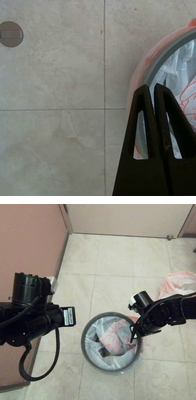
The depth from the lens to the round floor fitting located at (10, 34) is fifty-eight centimetres.
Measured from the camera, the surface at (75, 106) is sixty centimetres away.
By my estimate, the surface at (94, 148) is sixty-one centimetres from the camera.
